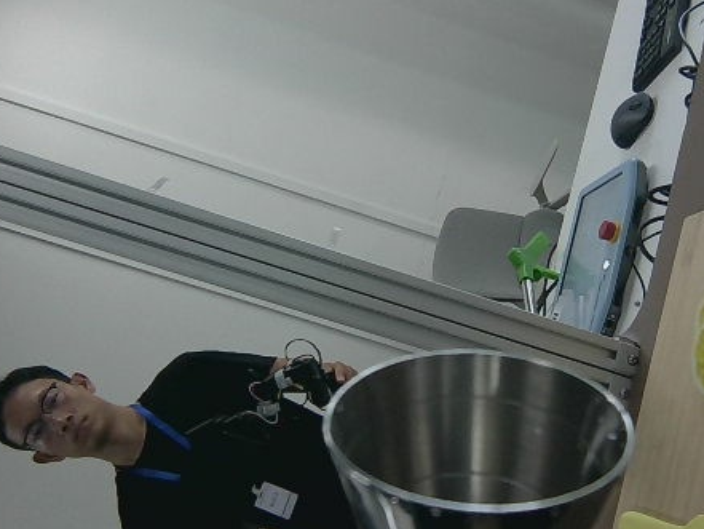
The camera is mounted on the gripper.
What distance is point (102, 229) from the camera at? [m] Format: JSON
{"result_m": 0.67}
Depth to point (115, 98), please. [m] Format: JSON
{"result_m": 2.69}
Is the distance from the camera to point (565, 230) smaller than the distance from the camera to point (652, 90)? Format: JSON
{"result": false}
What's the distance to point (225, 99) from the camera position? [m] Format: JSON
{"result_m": 2.71}
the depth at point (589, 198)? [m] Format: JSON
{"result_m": 1.22}
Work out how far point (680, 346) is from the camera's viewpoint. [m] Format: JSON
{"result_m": 0.58}
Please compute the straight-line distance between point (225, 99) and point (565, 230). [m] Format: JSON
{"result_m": 1.66}
